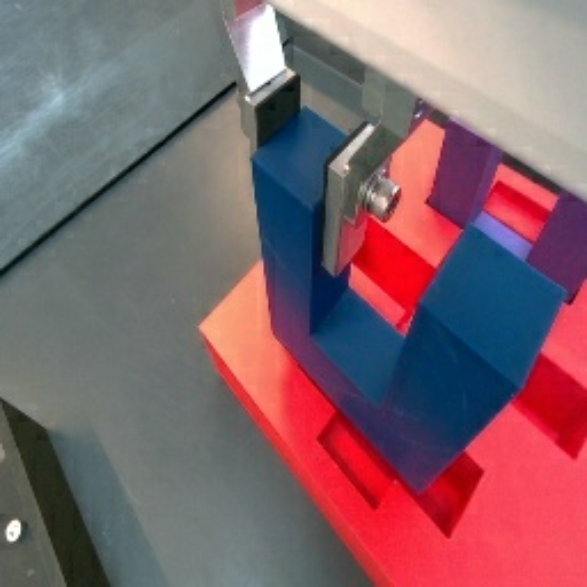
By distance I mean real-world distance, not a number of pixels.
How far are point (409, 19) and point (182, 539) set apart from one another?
0.248 metres

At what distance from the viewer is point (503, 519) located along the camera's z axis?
0.173 meters

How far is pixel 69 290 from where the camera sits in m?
0.333

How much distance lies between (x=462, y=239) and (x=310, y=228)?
4.9cm

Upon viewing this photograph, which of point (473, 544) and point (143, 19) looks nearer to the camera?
point (473, 544)

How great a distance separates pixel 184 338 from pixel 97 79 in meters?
0.245

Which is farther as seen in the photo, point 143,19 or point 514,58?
point 143,19

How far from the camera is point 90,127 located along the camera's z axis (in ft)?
1.230

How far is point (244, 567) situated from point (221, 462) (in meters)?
0.053

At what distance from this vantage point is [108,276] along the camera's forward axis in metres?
0.335

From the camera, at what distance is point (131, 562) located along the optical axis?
230 mm

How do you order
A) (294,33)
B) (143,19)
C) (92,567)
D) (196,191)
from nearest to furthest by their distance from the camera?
(92,567), (196,191), (143,19), (294,33)

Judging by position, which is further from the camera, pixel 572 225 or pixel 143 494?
pixel 143 494

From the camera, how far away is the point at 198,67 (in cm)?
42.4

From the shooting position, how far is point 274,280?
0.173 m

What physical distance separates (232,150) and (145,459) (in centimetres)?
25.4

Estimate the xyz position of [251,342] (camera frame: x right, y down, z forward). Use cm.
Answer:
(-2.3, 2.4, 22.9)

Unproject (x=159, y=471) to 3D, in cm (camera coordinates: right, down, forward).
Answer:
(-9.1, 9.5, 25.3)

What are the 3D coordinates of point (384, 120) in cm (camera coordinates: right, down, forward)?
(2.8, -3.8, 10.4)

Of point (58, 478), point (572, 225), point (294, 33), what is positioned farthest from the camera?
point (294, 33)

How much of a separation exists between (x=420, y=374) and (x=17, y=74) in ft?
1.404

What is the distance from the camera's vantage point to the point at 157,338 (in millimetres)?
301

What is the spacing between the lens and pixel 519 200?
26.3 centimetres
